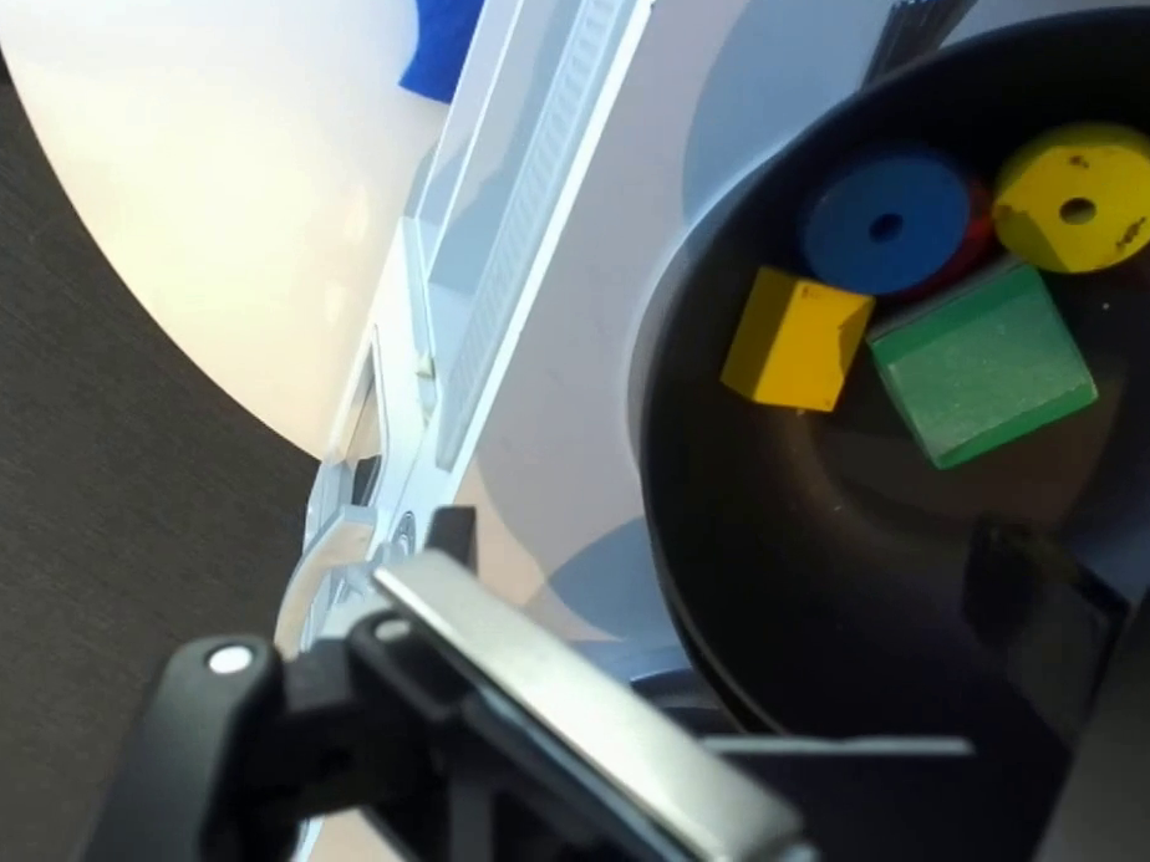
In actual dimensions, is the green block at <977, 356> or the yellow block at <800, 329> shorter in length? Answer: yellow block
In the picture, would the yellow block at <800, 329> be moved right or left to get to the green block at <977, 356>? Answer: right
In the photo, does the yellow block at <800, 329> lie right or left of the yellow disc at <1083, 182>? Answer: left
